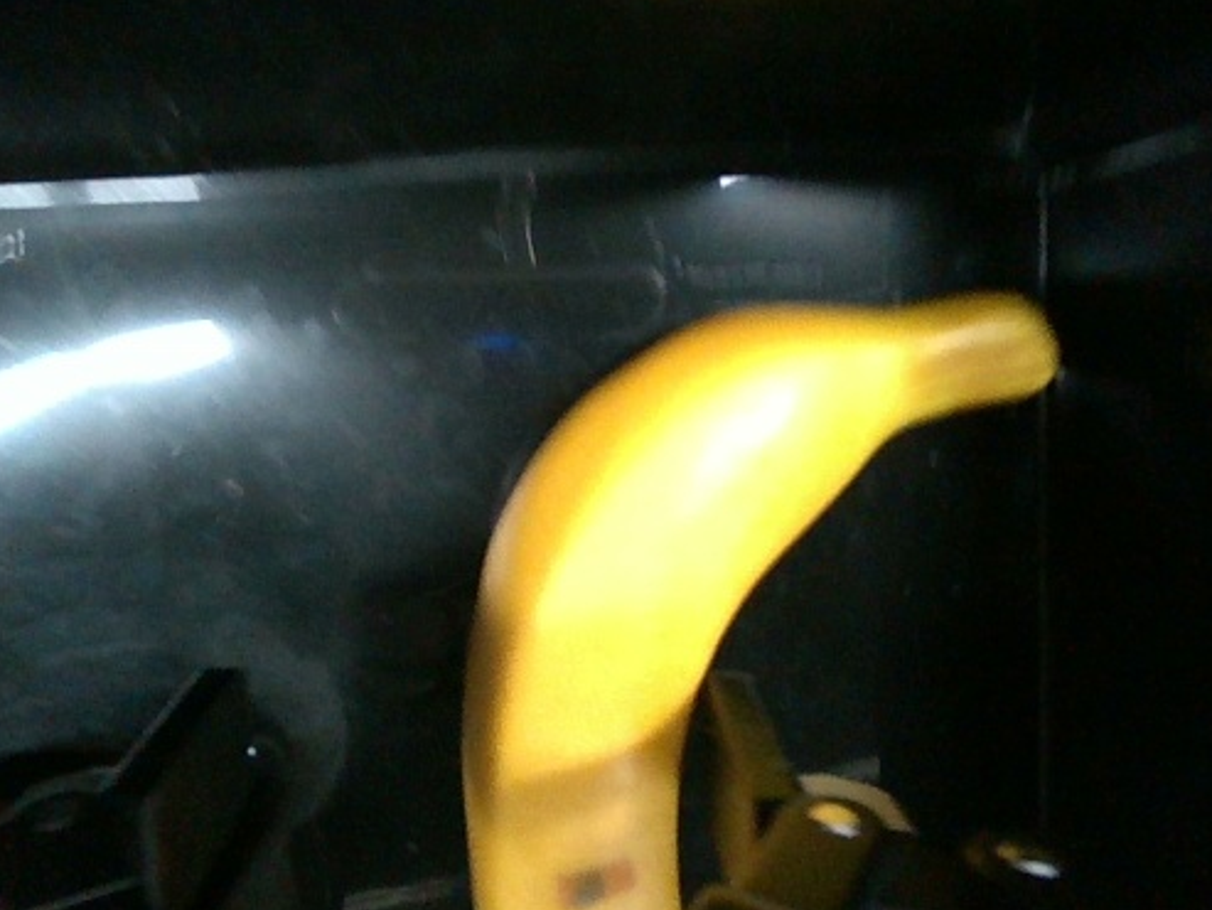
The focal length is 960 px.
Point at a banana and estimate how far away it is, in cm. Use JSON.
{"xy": [650, 566], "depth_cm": 13.0}
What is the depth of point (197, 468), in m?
0.17
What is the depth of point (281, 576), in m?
0.18
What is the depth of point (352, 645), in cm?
17.8
